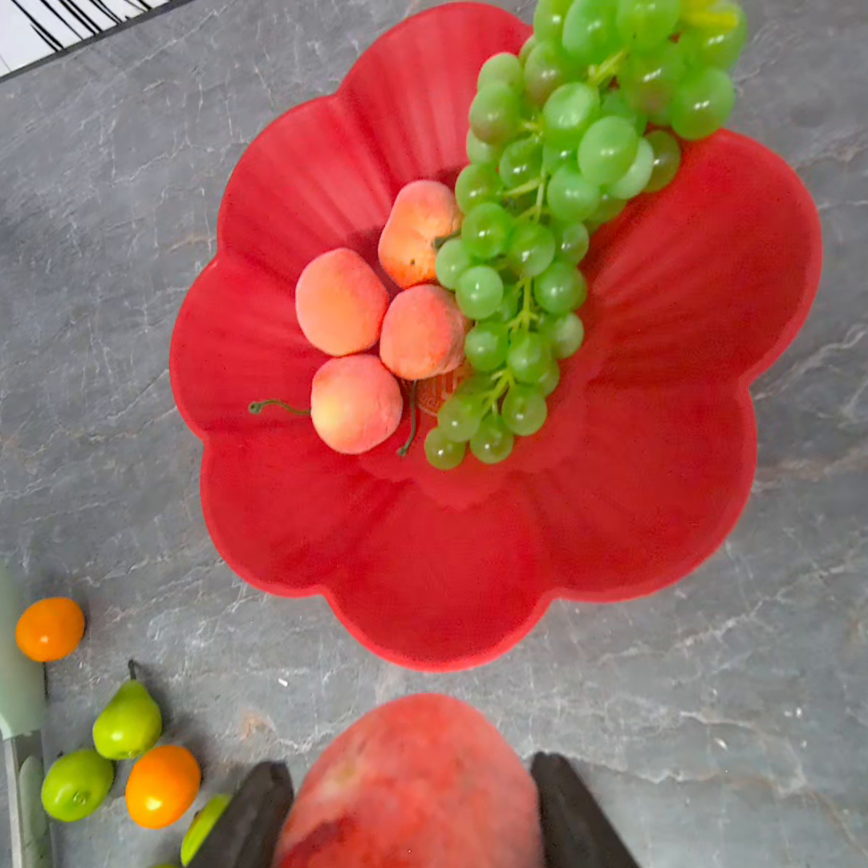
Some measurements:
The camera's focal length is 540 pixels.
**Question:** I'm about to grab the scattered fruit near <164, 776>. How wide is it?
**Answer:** 3.3 cm

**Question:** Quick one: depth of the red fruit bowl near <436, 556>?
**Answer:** 22.8 cm

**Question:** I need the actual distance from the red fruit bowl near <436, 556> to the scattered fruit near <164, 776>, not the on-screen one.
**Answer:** 16.3 cm

